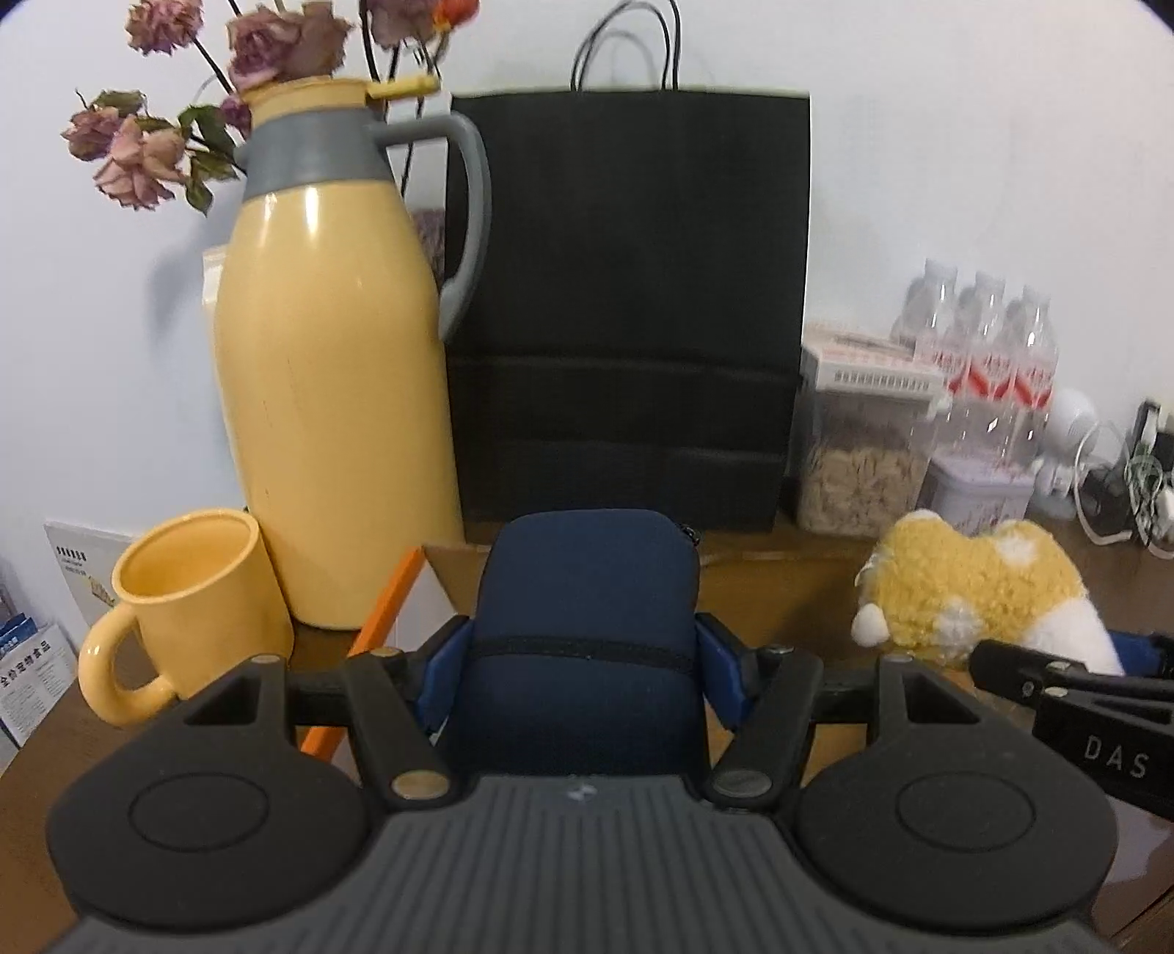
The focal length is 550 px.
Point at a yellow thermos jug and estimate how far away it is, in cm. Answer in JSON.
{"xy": [330, 382], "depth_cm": 24.9}
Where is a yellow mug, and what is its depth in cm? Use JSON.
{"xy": [191, 609], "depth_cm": 21.4}
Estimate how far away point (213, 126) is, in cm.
29.1
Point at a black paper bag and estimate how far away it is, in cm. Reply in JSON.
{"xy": [630, 309], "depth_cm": 36.4}
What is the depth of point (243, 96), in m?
0.220
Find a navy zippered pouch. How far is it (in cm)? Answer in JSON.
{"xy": [587, 595], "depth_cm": 12.6}
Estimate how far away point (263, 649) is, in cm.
25.5
